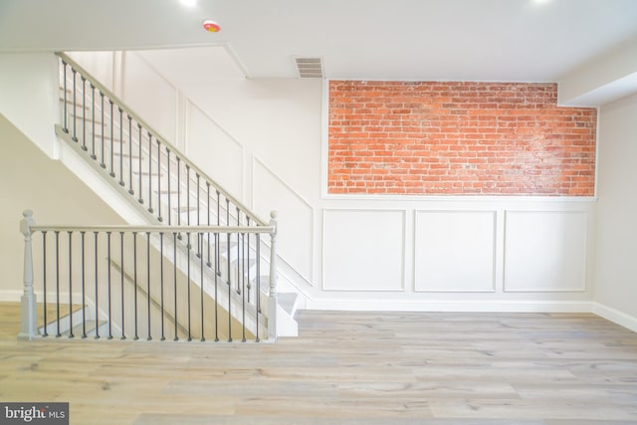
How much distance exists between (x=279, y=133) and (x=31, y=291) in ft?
9.14

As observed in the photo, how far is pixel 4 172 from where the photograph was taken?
4.09 m

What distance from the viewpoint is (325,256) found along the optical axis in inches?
168

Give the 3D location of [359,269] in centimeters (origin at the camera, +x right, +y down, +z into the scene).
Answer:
(48, 66, 425)

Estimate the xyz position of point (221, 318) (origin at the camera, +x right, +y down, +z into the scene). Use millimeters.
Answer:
(-997, 1084, 3773)

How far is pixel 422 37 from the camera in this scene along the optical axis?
3.03 m

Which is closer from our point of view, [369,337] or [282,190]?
[369,337]

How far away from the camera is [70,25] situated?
2875 mm

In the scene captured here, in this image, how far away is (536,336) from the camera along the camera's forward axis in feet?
11.3

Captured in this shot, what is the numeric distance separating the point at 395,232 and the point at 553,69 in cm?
232

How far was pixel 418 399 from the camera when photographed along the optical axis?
2322 mm

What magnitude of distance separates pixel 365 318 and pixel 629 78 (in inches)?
129

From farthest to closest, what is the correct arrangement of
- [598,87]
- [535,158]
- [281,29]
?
[535,158] → [598,87] → [281,29]

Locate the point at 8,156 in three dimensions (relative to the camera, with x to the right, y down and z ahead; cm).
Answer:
(-343, -62, 406)

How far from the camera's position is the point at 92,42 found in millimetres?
3148

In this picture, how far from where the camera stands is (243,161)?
14.1 feet

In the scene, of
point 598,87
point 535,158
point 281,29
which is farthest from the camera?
point 535,158

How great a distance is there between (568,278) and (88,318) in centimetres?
539

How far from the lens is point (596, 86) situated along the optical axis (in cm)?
351

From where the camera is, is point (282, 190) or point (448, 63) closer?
point (448, 63)

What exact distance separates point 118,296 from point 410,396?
11.2ft

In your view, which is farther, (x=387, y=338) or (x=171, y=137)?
(x=171, y=137)

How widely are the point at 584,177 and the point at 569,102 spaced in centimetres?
88
